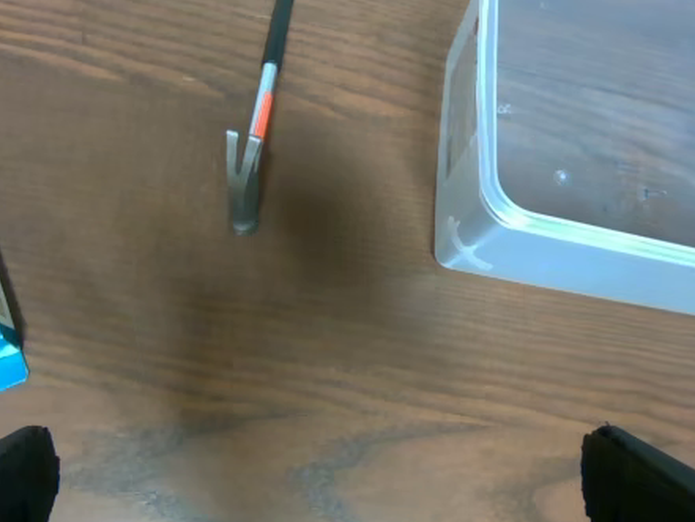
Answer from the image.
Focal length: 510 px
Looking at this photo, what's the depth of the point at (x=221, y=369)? Along the camera's viewing axis, the point at (x=221, y=369) is 26.2 cm out.
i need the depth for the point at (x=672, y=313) The z-distance from the camera to the point at (x=672, y=313) is 32.3 cm.
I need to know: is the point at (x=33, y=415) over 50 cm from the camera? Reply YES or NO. NO
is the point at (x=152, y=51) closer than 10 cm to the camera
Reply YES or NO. NO
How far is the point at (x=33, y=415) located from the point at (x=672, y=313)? Taking depth into account, the point at (x=33, y=415) and the point at (x=672, y=313) are 36.6 cm apart.
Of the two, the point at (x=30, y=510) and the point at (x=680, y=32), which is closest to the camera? When the point at (x=30, y=510) and the point at (x=680, y=32) are compared by distance to the camera, the closer is the point at (x=30, y=510).
